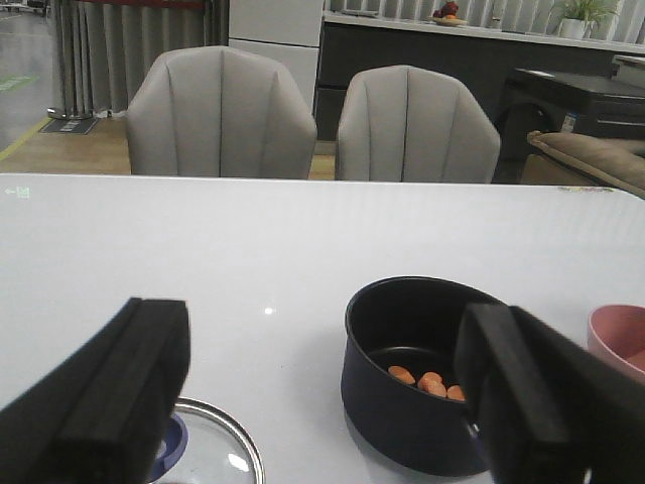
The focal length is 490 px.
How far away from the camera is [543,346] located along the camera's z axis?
8.6cm

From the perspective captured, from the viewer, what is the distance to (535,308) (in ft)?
2.040

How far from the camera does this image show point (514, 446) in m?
0.078

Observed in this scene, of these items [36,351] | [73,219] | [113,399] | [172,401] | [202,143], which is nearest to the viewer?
[113,399]

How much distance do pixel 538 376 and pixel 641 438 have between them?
20 mm

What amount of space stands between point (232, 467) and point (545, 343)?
35.2 centimetres

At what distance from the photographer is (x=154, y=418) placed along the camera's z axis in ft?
0.279

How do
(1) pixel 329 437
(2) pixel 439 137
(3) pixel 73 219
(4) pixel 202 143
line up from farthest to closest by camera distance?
(2) pixel 439 137 > (4) pixel 202 143 > (3) pixel 73 219 > (1) pixel 329 437

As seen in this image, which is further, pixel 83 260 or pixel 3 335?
pixel 83 260

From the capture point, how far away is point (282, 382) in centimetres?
45.9

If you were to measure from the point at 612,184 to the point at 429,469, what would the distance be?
1380mm

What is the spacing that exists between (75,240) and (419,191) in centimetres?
59.8

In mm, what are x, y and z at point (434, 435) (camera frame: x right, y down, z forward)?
(81, 157, 363)

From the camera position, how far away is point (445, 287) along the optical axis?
0.475 m

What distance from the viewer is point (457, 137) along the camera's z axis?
4.453ft

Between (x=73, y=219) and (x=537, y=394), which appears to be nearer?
(x=537, y=394)

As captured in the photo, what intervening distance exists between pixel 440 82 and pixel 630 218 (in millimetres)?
628

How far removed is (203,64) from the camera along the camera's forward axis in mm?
1245

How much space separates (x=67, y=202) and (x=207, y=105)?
1.862 ft

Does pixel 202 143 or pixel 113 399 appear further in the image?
pixel 202 143

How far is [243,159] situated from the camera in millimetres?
1296

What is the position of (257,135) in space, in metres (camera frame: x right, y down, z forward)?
(-0.170, -0.217, 1.278)

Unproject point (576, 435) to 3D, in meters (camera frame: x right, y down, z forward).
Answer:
(0.037, 0.031, 0.072)
